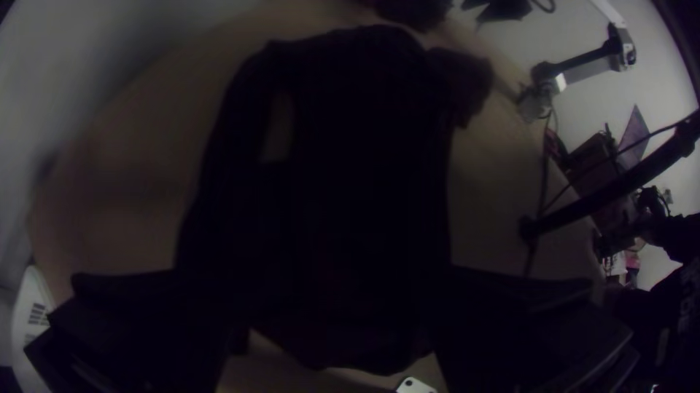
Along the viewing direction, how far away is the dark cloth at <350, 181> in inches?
approximately 11.8 inches

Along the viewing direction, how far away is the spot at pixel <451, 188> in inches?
approximately 13.2 inches

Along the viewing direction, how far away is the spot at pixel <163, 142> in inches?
approximately 11.8 inches

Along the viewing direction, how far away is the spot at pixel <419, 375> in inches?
approximately 9.2 inches

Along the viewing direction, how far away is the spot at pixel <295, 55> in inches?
approximately 13.8 inches

